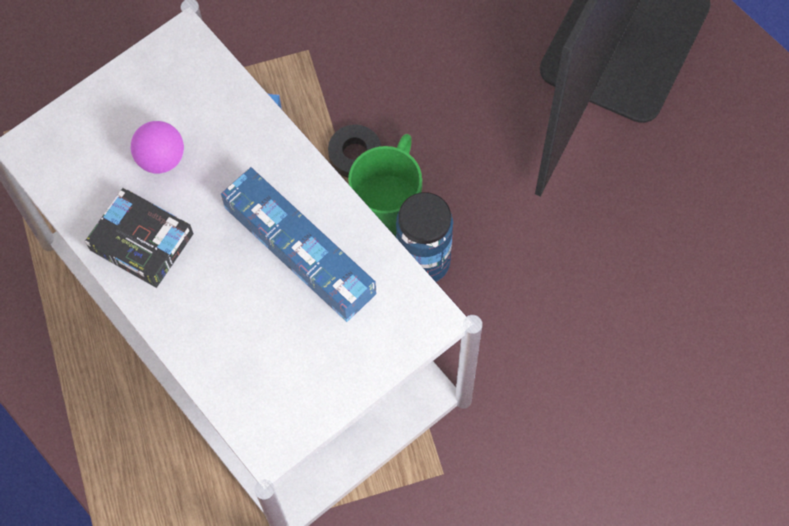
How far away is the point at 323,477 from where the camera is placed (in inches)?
68.78

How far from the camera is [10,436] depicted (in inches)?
96.28

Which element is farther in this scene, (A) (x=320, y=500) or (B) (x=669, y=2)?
(B) (x=669, y=2)

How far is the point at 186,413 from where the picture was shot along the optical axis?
1.78m

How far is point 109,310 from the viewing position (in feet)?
5.99

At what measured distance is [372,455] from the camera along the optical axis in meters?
1.76

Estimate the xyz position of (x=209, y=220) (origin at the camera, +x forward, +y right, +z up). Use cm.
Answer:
(157.5, -19.8, 4.5)

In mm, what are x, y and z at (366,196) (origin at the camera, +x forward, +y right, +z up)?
(1893, -35, 86)

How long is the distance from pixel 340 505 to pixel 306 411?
0.29 meters

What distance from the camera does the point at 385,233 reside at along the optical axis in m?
1.57

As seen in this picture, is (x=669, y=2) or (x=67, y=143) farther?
(x=669, y=2)

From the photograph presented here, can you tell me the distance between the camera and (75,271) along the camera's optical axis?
6.054 ft

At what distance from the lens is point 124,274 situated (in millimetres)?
1554

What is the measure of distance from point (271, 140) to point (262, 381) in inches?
10.81

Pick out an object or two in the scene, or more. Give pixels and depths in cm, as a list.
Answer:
- box [299,244]: 152.1 cm
- ball [157,147]: 154.8 cm

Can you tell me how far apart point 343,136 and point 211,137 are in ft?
1.07

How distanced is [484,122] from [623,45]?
0.22 meters

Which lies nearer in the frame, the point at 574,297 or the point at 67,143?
the point at 67,143
